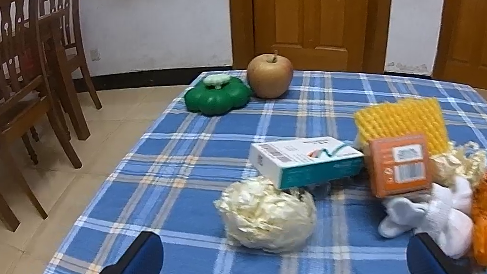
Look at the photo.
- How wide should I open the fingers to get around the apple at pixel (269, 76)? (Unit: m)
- 0.066 metres.
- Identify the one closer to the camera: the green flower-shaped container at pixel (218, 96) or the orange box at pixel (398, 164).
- The orange box.
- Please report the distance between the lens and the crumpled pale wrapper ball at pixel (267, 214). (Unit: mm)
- 188 millimetres.
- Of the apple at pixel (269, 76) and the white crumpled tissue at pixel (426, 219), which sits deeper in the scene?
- The apple.
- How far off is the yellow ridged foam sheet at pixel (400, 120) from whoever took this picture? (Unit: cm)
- 24.9 centimetres.
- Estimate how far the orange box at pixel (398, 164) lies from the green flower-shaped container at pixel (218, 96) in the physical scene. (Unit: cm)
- 26.6 centimetres.
